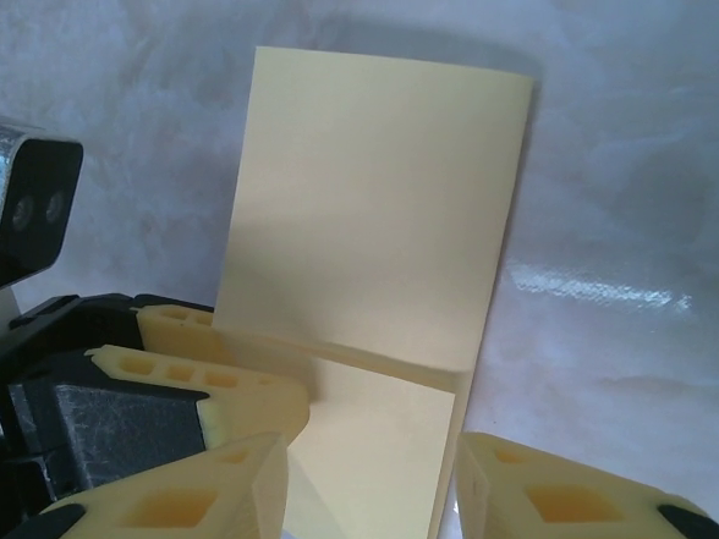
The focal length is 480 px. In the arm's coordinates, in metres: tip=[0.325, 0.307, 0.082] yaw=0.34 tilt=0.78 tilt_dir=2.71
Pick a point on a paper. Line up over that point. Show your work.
Paper: pixel (378, 171)
Spot straight below the gripper: (503, 397)
Gap right in the image ≈ -0.030 m
Gap up in the image ≈ 0.072 m
Image right, in the arm's axes = (cos(yaw), sin(yaw)) = (cos(0.34), sin(0.34)) = (0.943, 0.333)
Image up, in the arm's axes = (-sin(yaw), cos(yaw)) = (-0.333, 0.943)
Move = gap right * image right + gap up * image up = -0.030 * (0.943, 0.333) + 0.072 * (-0.333, 0.943) = (-0.052, 0.058) m
Target = tip + move = (0.325, 0.307) + (-0.052, 0.058) = (0.273, 0.365) m
Length of the move = sqrt((-0.052)^2 + 0.058^2) = 0.078 m
Lined up before the move (within 0.02 m)? 0.078 >= 0.02, so no
